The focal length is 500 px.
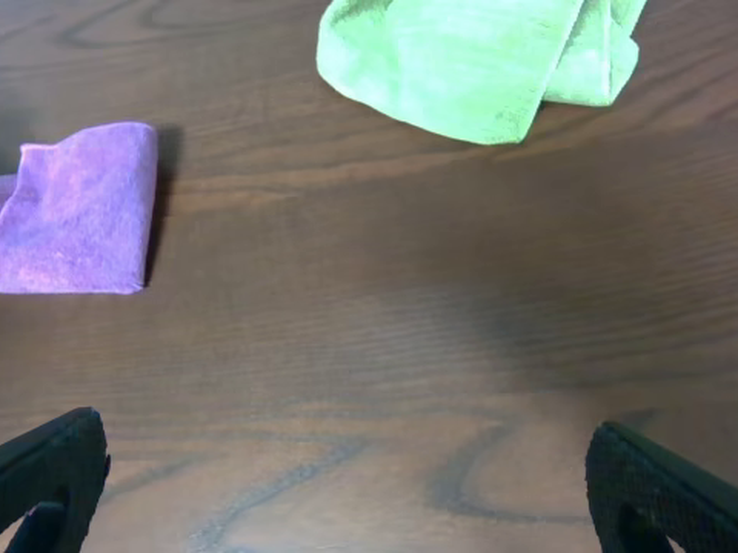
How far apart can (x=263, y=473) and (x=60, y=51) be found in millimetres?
466

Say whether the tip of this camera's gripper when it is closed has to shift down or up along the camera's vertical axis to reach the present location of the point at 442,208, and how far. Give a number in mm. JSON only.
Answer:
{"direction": "up", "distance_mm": 82}

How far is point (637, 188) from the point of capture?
0.330 m

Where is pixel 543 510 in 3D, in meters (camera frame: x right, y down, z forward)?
(0.091, 0.123, 0.265)

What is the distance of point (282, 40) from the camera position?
0.438m

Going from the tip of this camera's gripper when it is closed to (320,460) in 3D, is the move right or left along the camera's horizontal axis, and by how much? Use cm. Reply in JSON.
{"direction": "left", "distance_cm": 2.4}

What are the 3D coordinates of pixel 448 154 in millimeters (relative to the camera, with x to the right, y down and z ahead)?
(57, -88, 363)

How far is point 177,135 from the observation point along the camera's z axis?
0.411 m

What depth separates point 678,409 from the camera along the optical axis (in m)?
0.275

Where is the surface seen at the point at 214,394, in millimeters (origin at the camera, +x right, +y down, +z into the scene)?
(-100, 76, 317)

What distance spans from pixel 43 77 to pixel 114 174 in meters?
0.215

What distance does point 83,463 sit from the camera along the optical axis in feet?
0.281

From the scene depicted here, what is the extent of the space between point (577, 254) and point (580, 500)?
0.469 feet

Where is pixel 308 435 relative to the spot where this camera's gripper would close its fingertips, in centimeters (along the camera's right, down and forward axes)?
(-3.2, 6.1, 20.3)

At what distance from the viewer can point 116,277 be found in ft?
1.134

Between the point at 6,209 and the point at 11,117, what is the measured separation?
151mm

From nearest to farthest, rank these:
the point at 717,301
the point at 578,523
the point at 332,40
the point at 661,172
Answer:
1. the point at 578,523
2. the point at 717,301
3. the point at 661,172
4. the point at 332,40

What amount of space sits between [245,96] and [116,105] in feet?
0.413

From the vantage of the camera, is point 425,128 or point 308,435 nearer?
point 308,435

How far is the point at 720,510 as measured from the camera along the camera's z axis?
6.6cm

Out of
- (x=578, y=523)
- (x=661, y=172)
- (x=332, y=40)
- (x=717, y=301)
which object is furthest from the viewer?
(x=332, y=40)

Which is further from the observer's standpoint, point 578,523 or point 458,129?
point 458,129

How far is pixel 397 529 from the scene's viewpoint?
0.891ft

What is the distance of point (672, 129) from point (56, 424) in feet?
1.271

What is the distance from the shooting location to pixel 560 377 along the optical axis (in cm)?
29.1

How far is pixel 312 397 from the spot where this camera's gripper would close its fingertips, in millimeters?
218

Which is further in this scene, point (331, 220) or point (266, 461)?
point (331, 220)
